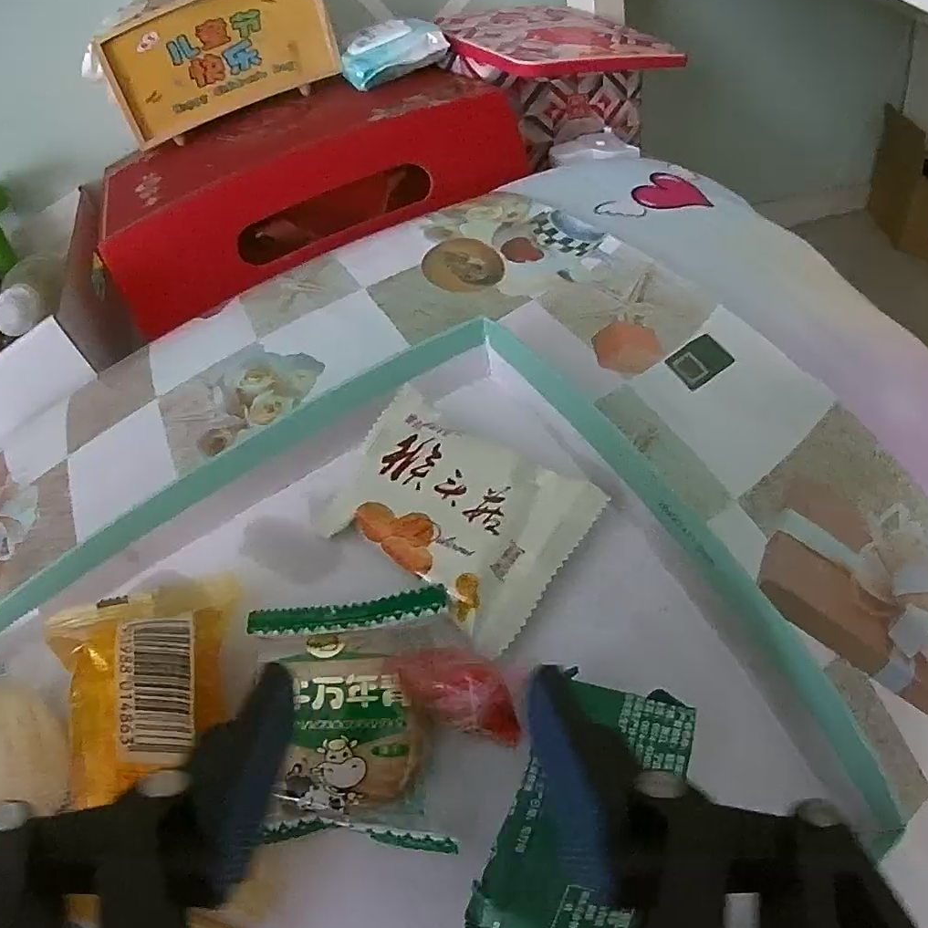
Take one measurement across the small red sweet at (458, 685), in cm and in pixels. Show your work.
Real size: about 2.2 cm
Edges: (443, 724), (471, 652)
Size in the image = sqrt((471 - 443)^2 + (724 - 652)^2) = 77 px
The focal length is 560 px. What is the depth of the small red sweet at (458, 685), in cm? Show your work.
Distance from the camera = focal length * real size / size in the image = 560 * 2.2 / 77 = 16.0 cm
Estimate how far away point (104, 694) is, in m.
0.145
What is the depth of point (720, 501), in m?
0.180
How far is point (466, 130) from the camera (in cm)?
35.2
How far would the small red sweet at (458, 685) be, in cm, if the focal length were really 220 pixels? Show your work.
Distance from the camera = focal length * real size / size in the image = 220 * 2.2 / 77 = 6.3 cm
